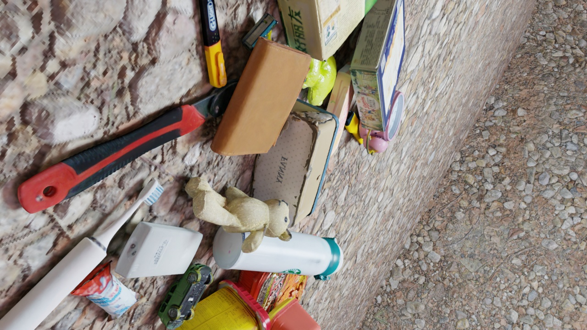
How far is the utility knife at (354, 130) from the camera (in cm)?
86.0
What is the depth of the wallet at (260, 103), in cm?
47.7
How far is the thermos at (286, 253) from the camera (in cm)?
63.6
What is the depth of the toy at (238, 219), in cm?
51.6
